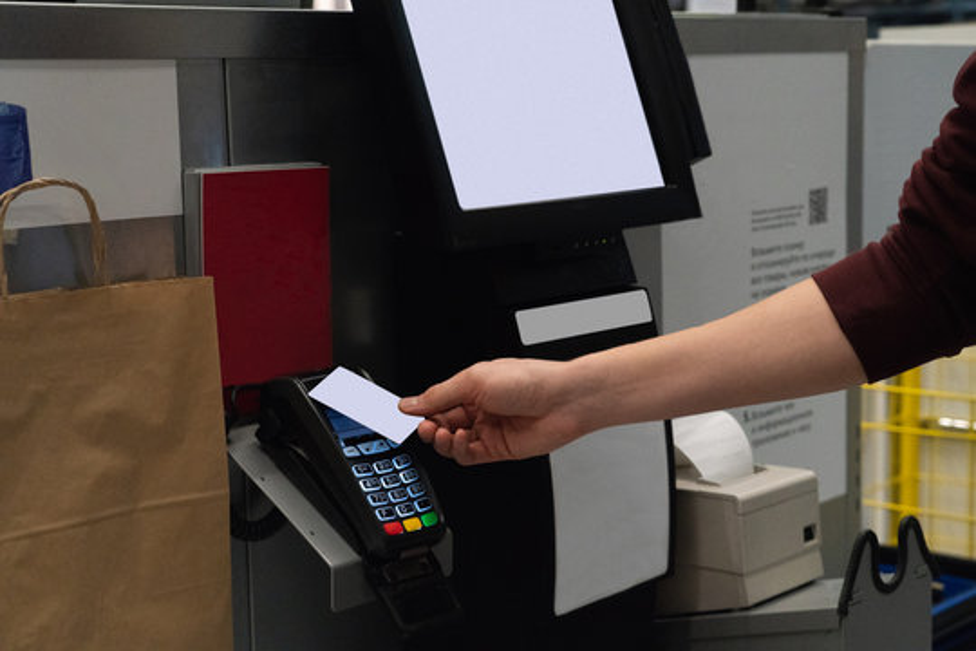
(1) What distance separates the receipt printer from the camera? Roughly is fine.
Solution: 1.9 m
